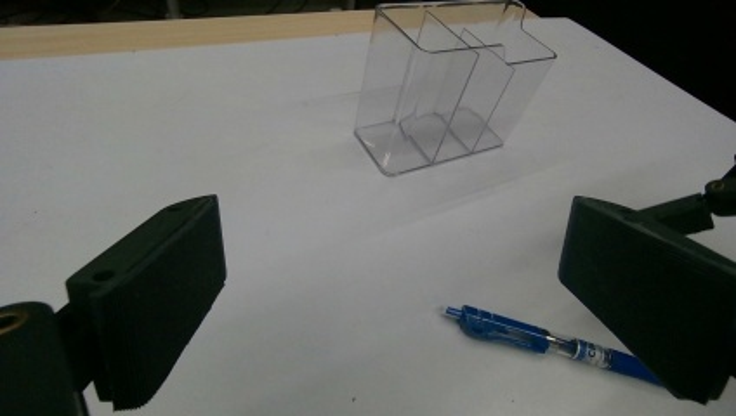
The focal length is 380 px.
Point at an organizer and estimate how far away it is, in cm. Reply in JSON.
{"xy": [459, 65], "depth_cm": 22.7}
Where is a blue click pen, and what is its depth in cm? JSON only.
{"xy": [483, 325], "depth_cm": 21.3}
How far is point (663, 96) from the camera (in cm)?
45.7
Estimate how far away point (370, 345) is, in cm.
20.3
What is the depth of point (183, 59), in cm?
34.0
